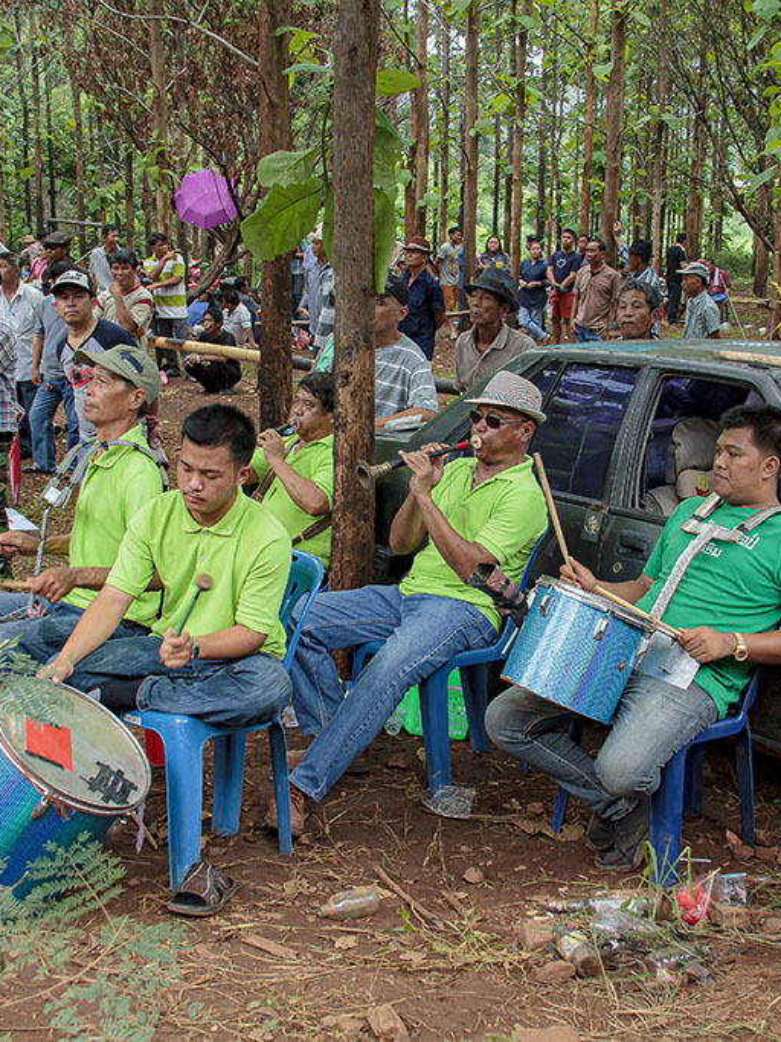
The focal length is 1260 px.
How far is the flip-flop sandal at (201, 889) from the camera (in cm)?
384.2
